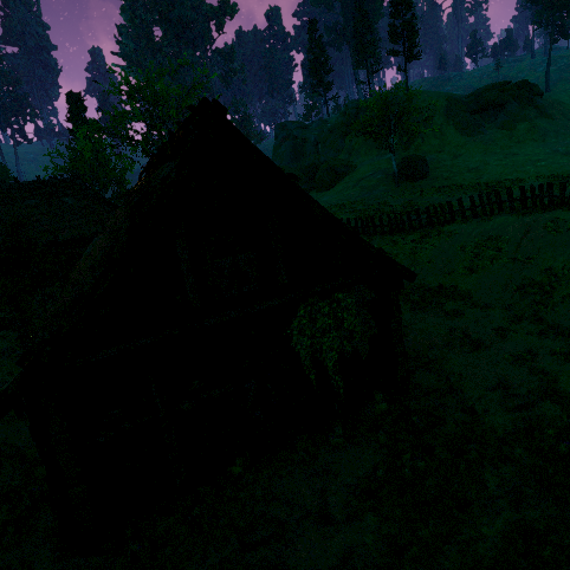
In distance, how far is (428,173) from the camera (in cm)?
3945

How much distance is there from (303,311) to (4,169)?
7037 cm

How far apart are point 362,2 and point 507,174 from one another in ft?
149

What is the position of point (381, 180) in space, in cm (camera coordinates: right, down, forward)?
(1119, -1208, 4200)

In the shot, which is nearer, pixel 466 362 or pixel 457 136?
pixel 466 362

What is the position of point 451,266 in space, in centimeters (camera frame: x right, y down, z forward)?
(823, -92, 1813)

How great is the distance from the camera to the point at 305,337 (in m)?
9.26

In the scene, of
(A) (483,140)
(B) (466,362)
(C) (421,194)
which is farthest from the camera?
(A) (483,140)

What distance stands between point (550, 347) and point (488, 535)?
7219 millimetres

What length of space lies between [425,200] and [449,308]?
65.0 ft

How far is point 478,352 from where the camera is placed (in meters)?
11.9

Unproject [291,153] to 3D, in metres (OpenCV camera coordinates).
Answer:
(1.23, -22.52, 62.71)

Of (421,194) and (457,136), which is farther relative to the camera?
(457,136)

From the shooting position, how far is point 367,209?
31.8m

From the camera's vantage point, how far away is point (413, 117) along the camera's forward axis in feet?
162

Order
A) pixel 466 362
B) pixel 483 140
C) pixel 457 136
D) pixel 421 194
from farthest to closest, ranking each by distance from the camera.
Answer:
pixel 457 136 > pixel 483 140 > pixel 421 194 > pixel 466 362

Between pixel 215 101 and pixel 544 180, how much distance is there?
3373 cm

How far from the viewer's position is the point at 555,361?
35.2 ft

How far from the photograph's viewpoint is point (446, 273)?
59.3 ft

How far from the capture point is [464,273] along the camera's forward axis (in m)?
17.3

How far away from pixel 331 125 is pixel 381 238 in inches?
1756

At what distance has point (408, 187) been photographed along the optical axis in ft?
122
